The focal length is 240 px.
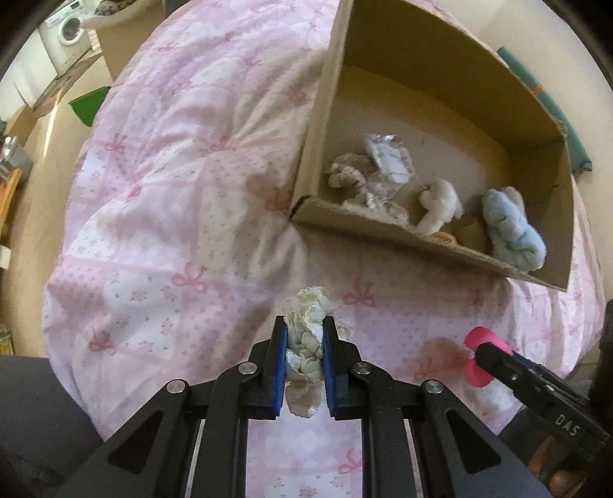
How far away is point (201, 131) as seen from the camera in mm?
172

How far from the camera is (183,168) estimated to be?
0.502 ft

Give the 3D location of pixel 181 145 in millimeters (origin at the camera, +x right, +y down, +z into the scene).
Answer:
(-104, -98, 163)

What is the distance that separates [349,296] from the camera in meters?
0.163

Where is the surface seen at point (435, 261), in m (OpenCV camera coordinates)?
(0.116, 0.001, 0.185)

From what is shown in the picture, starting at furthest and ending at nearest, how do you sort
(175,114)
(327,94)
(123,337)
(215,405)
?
(175,114) → (123,337) → (327,94) → (215,405)

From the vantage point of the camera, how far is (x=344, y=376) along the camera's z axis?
7.4cm

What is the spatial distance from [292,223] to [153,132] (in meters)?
0.163

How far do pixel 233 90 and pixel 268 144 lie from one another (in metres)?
0.083

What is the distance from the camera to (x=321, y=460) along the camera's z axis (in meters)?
0.118

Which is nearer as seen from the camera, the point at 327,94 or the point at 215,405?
the point at 215,405

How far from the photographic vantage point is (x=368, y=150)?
155 mm

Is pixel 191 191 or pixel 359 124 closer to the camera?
pixel 191 191

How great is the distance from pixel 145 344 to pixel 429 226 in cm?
23.3

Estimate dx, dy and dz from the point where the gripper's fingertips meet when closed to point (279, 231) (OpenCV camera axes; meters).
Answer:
(-0.017, -0.055, 0.035)

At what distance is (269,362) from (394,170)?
16.3 cm

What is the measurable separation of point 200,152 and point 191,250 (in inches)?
3.45

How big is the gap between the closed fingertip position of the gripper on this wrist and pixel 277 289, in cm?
3.2

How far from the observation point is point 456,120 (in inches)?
7.52

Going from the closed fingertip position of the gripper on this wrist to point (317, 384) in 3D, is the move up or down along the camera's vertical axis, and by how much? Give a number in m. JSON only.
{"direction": "down", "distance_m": 0.025}

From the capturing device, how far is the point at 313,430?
0.129 metres

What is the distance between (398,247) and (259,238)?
10.9cm

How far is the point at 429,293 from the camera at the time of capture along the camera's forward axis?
17.7cm

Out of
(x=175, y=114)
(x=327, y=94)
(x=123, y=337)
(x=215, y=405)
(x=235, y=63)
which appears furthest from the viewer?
(x=235, y=63)

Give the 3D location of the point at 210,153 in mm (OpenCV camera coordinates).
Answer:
(-78, -89, 172)

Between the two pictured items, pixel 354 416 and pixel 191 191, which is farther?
pixel 191 191

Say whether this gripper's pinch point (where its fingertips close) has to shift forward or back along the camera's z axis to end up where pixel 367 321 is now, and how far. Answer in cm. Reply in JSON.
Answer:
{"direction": "forward", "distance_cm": 3.1}
